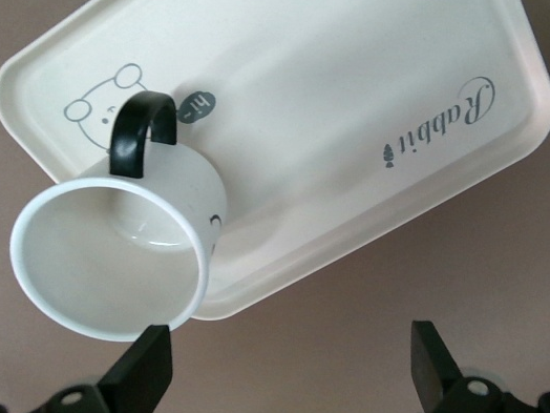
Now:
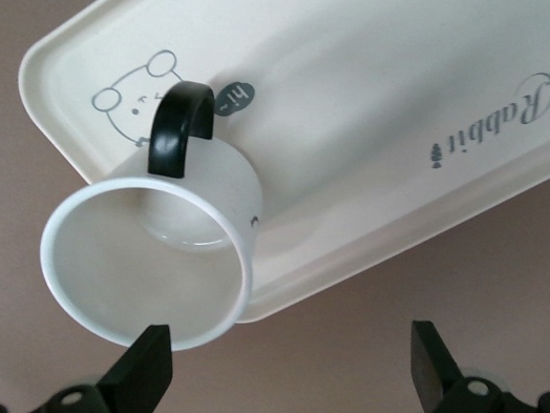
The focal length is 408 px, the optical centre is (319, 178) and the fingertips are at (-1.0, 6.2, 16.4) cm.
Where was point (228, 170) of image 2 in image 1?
[187, 171]
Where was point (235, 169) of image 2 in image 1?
[195, 171]
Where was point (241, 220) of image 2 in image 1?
[199, 217]
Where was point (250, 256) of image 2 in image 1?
[208, 252]
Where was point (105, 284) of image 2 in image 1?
[75, 281]
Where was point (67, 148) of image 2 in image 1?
[41, 156]
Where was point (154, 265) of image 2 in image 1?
[124, 264]
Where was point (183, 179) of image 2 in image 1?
[142, 179]
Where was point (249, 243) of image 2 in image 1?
[206, 239]
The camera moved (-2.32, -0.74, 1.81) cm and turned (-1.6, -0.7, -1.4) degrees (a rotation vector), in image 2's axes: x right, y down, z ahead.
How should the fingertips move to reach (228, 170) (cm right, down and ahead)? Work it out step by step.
Match in image 1: (187, 171)
Lens distortion: small
With the camera's turn undone = (187, 171) rotated by (1.6, 0.7, 1.4) degrees = (193, 156)
Disparity in x = 193 - 228 = -35 px
Pixels from centre = 193 - 319 = -126 px
Depth = (focal length * move right - pixels from centre * move ahead) / disparity = (408 * (-2.32) - (-126) * 1.81) / (-35) = (-946.56 - (-228.06)) / (-35) = -718.5 / (-35) = 20.5 cm
Right of the camera = (x - centre x) * depth / focal length = (228 - 319) * 20.5 / 408 = -4.6 cm
Down from the camera = (y - centre y) * depth / focal length = (170 - 178) * 20.5 / 408 = -0.4 cm
From the fingertips = (right, down, depth) - fingertips = (-4.6, -0.4, 20.5) - (-1.0, 6.2, 16.4) = (-3.6, -6.6, 4.1) cm
Between the fingers? no
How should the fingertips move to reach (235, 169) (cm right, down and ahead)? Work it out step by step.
Match in image 1: (195, 171)
Lens distortion: small
With the camera's turn undone = (195, 171) rotated by (1.6, 0.7, 1.4) degrees = (201, 157)
Disparity in x = 201 - 235 = -34 px
Pixels from centre = 201 - 319 = -118 px
Depth = (focal length * move right - pixels from centre * move ahead) / disparity = (408 * (-2.32) - (-118) * 1.81) / (-34) = (-946.56 - (-213.58)) / (-34) = -732.98 / (-34) = 21.6 cm
Right of the camera = (x - centre x) * depth / focal length = (235 - 319) * 21.6 / 408 = -4.4 cm
Down from the camera = (y - centre y) * depth / focal length = (169 - 178) * 21.6 / 408 = -0.5 cm
From the fingertips = (right, down, depth) - fingertips = (-4.4, -0.5, 21.6) - (-1.0, 6.2, 16.4) = (-3.4, -6.7, 5.2) cm
Between the fingers? no
